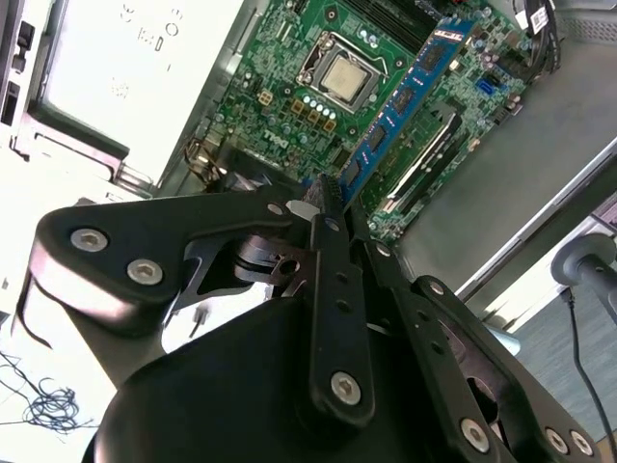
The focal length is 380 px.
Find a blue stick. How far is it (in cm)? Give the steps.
Location: (415, 83)
Edges: (342, 189), (461, 19)
Apparent span = sqrt((461 - 342)^2 + (189 - 19)^2) = 208 px
Real span: about 7.8 cm
Depth = focal length * real span / apparent span = 380 * 7.8 / 208 = 14.2 cm
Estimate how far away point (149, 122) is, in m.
0.228
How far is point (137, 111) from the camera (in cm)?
22.4
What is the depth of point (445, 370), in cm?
7.9
